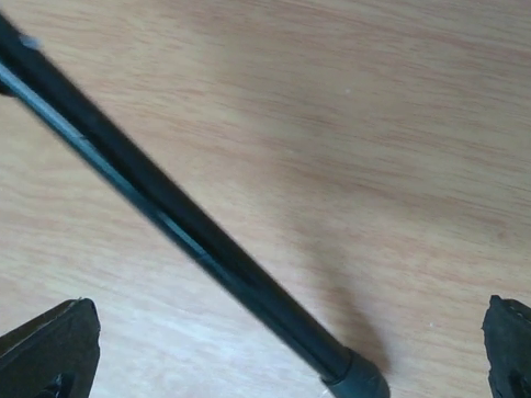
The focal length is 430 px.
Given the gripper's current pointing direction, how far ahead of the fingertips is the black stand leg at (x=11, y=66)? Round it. approx. 3cm
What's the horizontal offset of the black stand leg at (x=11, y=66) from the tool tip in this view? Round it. left: 6cm
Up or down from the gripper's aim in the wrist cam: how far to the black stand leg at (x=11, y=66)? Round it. up: 5cm
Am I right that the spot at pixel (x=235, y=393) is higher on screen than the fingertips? no
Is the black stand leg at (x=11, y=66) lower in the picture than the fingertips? no
